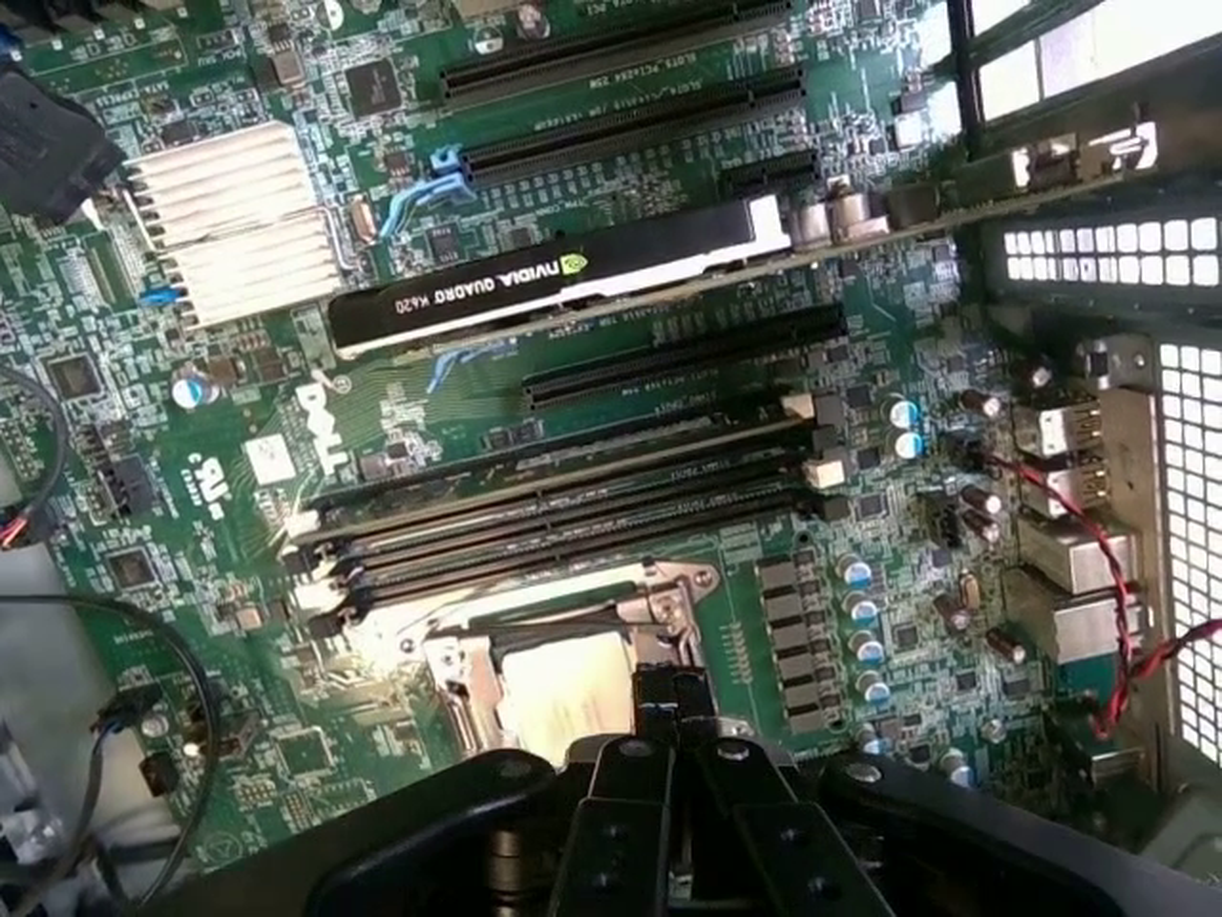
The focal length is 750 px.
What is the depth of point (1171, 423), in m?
0.178
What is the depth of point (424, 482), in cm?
21.2
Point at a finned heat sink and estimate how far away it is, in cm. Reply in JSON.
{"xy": [230, 220], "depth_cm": 19.1}
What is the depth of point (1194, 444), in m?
0.172
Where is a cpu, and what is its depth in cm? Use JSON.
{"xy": [562, 696], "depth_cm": 22.9}
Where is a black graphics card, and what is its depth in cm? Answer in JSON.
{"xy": [554, 277], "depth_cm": 13.8}
